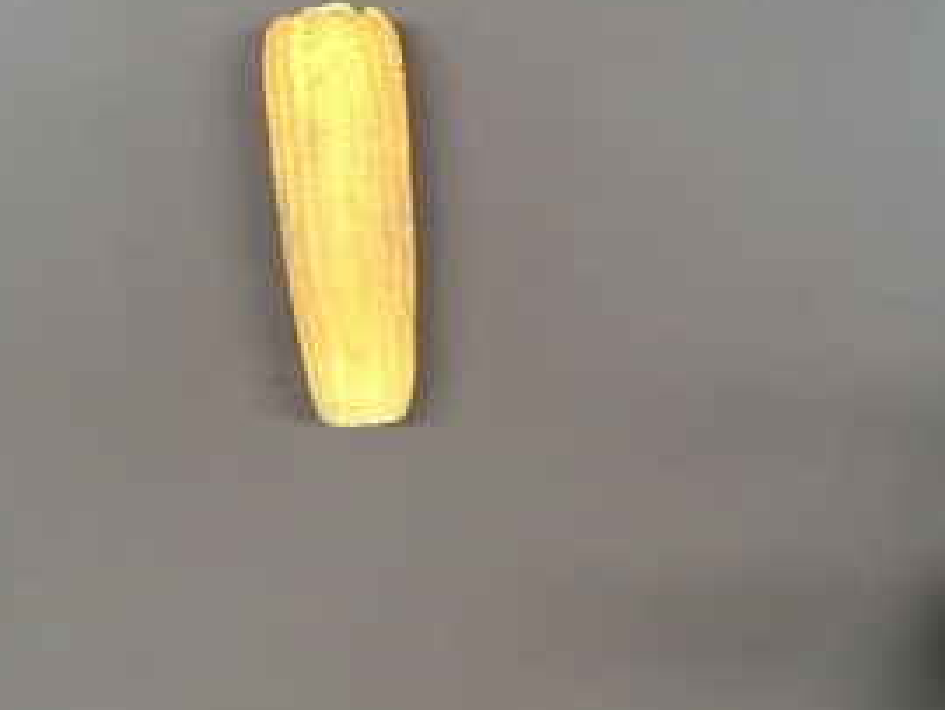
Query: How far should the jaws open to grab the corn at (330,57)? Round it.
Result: Edge to edge, the corn at (330,57) spans 5 cm.
